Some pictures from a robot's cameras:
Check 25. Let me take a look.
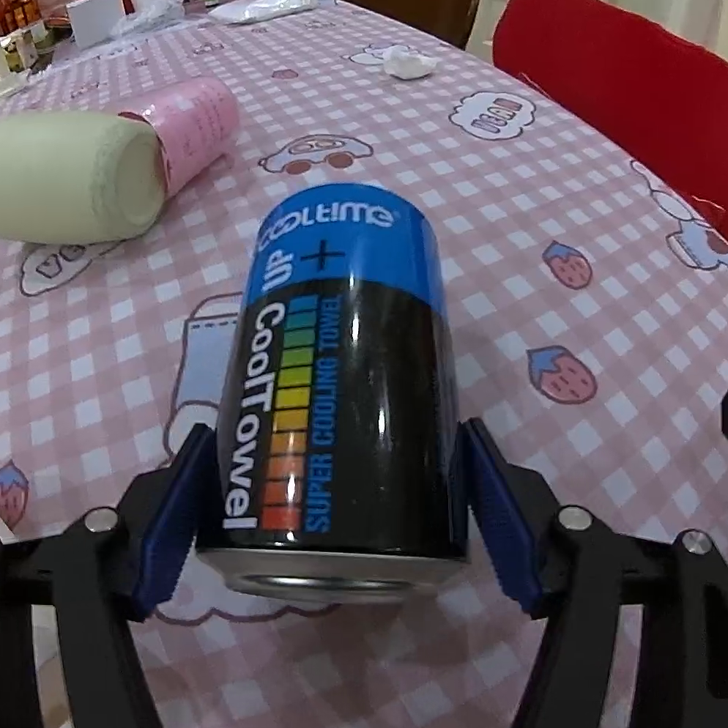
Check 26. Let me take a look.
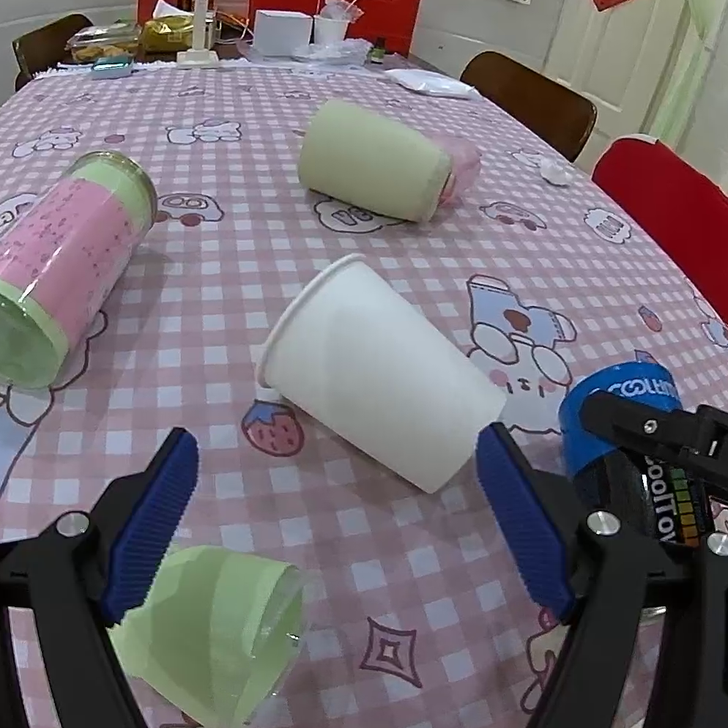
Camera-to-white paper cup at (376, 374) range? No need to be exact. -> 164 millimeters
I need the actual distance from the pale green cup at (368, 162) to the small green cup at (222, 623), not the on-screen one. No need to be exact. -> 293 millimeters
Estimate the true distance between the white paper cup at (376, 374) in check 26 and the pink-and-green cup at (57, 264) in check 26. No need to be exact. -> 144 millimeters
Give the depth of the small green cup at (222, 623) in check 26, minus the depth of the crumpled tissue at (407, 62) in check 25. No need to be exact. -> -252 millimeters
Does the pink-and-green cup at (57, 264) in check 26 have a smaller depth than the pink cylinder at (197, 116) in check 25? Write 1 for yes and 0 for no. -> 1
